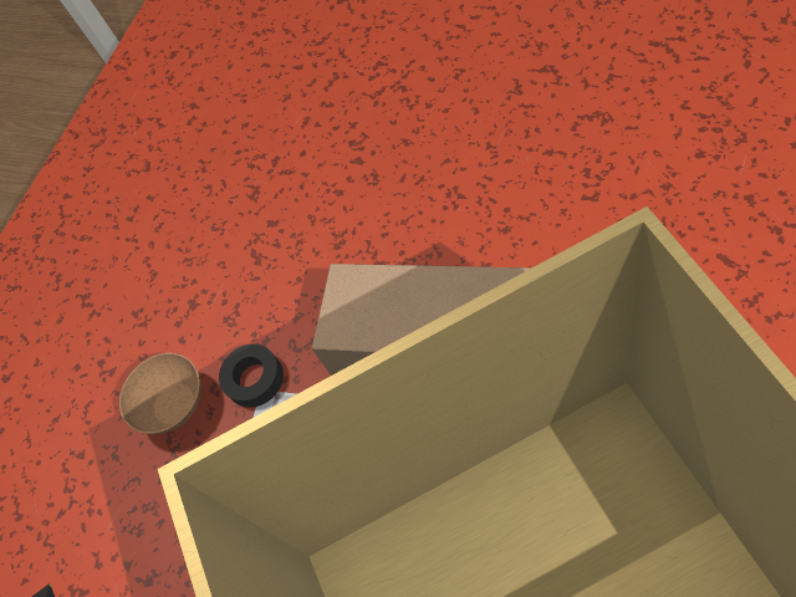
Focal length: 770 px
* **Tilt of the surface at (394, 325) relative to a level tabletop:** 0°
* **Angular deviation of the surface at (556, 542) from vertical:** 90°
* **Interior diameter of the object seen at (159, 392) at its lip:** 80 millimetres
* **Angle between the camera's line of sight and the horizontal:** 59°
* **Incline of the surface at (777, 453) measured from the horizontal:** 90°
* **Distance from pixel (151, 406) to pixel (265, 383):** 126 millimetres
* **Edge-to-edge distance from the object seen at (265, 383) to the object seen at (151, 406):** 17 millimetres
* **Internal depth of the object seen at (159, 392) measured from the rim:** 31 millimetres
